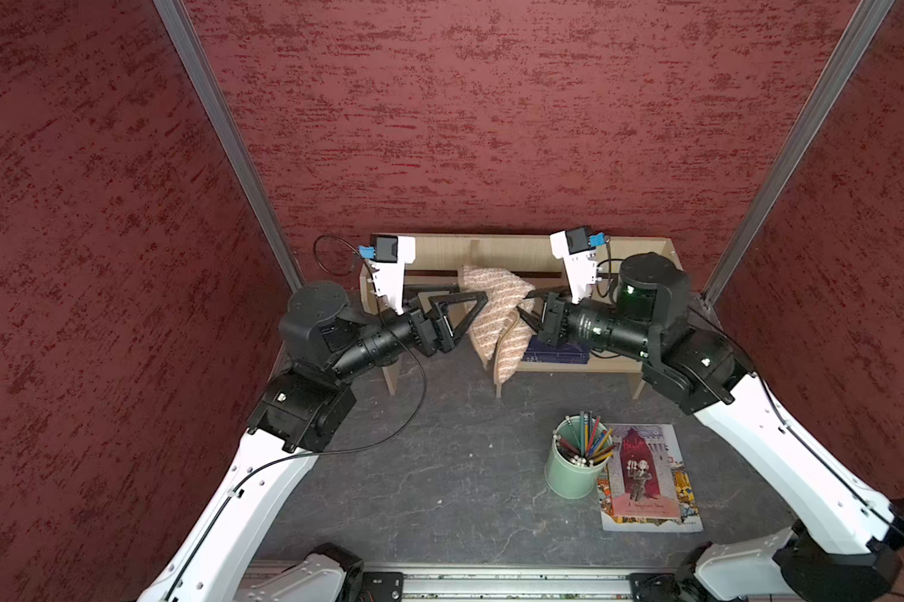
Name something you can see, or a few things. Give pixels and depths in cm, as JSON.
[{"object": "mint green pencil cup", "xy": [580, 446], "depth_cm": 82.9}, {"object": "bundle of coloured pencils", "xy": [586, 446], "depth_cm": 82.5}]
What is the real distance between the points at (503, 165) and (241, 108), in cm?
55.1
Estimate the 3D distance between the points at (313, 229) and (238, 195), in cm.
18.2
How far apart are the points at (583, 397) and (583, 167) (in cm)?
53.2
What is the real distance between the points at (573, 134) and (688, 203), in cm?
35.4
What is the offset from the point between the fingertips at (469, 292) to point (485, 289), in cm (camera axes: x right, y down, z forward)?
2.0, -0.5, 1.2
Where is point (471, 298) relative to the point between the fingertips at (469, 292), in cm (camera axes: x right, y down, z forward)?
0.3, 1.2, -4.7
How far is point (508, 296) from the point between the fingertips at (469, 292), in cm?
5.2
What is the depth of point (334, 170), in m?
0.973
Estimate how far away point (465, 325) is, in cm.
51.8
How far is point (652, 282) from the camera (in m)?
0.430
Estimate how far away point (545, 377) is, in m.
1.056
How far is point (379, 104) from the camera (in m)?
0.862
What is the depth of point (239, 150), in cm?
91.5
